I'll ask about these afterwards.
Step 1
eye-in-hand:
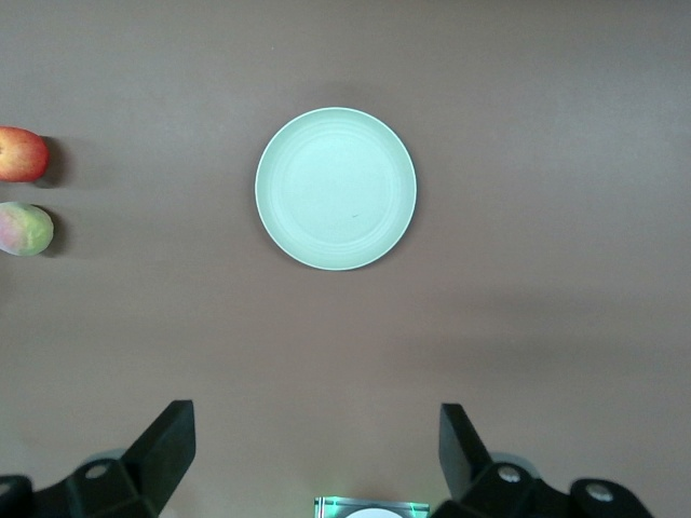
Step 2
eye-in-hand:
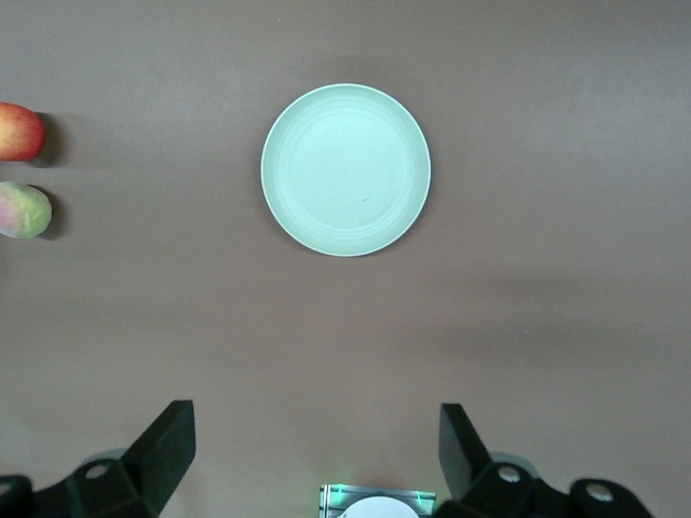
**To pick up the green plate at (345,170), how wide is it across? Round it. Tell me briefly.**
Best guess: 23 centimetres.

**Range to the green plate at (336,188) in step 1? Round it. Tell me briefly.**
60 centimetres.

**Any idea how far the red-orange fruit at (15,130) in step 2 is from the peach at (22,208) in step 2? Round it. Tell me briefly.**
About 10 centimetres.

